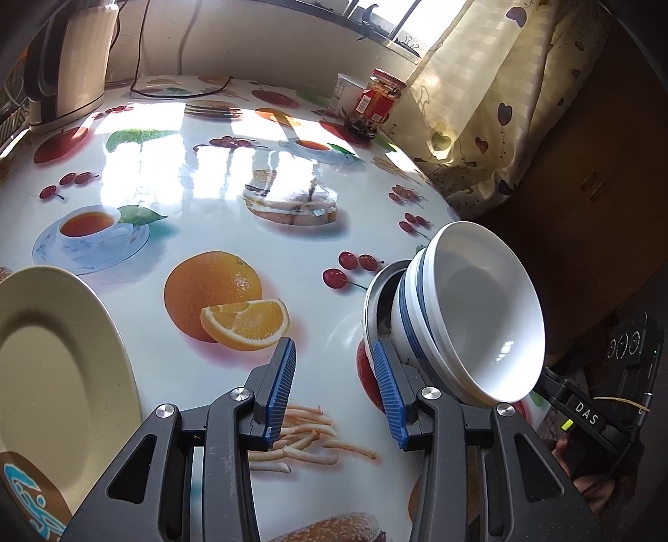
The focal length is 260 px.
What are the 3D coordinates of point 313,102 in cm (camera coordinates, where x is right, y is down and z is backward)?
(-4.1, -38.2, -45.5)

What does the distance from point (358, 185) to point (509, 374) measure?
0.842 feet

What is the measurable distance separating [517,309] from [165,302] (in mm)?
232

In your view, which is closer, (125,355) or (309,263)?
(125,355)

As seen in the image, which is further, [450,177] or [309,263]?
[450,177]

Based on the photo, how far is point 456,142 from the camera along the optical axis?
1.751ft

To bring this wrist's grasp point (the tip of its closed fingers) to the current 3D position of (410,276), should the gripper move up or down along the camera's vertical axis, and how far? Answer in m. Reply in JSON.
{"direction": "up", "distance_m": 0.037}

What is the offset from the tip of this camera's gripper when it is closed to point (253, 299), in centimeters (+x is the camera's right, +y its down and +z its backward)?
(-5.0, -2.3, -2.7)

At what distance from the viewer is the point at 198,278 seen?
14.7 cm

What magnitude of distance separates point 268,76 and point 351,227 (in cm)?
49.2

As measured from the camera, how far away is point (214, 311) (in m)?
0.141

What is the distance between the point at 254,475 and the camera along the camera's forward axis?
9.9 centimetres

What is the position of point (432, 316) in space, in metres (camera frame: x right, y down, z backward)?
(0.042, 0.015, -0.102)

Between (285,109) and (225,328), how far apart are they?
391 mm

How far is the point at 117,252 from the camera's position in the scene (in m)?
0.126

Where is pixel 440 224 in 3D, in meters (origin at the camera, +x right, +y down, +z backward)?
(0.155, -0.080, -0.338)

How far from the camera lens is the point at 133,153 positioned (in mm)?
174

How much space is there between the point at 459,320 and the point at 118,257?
235 mm

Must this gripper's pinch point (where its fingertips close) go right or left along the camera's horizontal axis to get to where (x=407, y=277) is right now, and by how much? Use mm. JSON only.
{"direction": "right", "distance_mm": 39}

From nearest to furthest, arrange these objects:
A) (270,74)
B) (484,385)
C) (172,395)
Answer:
(172,395), (484,385), (270,74)

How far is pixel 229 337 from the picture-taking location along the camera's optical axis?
0.137 meters

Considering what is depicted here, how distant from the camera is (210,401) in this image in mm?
113

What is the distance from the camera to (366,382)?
15.9 centimetres

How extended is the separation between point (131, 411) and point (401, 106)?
2.297 ft

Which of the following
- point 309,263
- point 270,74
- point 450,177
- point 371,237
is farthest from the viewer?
point 450,177

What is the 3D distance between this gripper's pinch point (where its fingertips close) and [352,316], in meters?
0.057

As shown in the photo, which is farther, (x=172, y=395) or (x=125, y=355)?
(x=172, y=395)
